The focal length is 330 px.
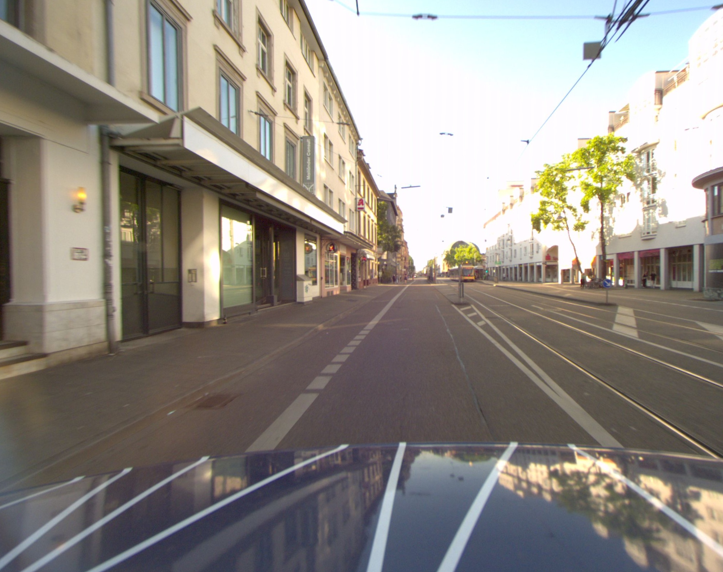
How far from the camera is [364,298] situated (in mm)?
20998

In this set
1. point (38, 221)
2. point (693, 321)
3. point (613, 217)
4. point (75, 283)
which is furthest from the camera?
point (613, 217)

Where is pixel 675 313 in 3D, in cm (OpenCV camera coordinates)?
(2106, 184, 1944)

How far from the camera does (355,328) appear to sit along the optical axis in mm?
10792

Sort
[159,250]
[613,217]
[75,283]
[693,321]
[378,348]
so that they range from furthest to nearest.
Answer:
[613,217]
[693,321]
[159,250]
[378,348]
[75,283]

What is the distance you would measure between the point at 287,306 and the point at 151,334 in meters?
6.11

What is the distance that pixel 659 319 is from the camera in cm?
1663

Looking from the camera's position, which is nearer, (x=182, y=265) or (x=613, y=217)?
(x=182, y=265)

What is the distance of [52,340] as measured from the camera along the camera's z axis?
220 inches

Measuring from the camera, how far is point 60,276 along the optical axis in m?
5.77

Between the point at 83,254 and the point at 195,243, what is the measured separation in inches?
116

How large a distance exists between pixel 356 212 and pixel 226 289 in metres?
19.9

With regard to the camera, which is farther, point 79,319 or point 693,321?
point 693,321

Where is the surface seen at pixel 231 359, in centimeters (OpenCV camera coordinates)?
(-253, 146, 706)

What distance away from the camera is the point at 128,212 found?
919 centimetres

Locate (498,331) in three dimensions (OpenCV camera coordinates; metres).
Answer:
(5.64, 1.82, 12.77)

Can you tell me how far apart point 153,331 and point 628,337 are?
15.4 metres

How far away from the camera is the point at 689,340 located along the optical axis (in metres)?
10.5

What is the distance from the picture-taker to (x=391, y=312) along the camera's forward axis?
14.3m

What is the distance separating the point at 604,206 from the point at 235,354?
1211 inches

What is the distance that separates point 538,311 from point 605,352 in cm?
1316

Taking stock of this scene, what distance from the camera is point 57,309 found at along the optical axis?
5.73m

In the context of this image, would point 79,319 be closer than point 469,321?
Yes
